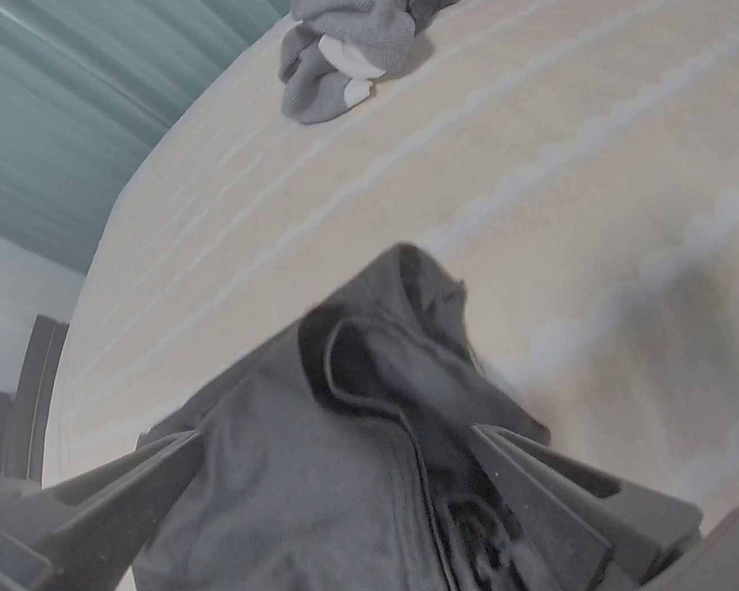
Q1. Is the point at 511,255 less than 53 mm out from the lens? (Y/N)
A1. N.

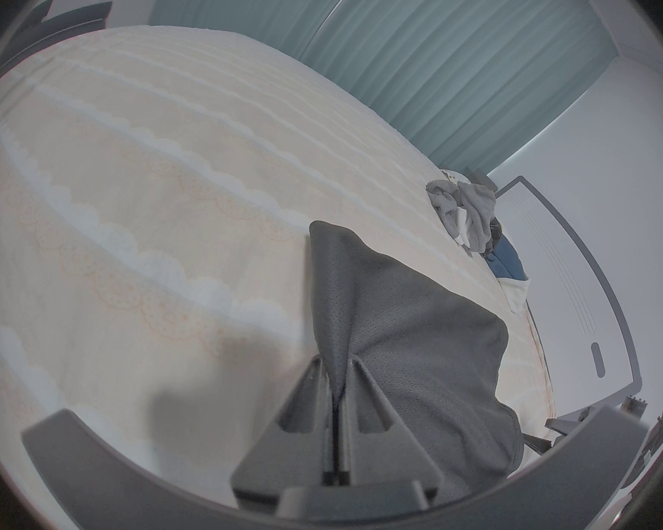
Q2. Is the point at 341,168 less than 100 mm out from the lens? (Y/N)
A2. N.

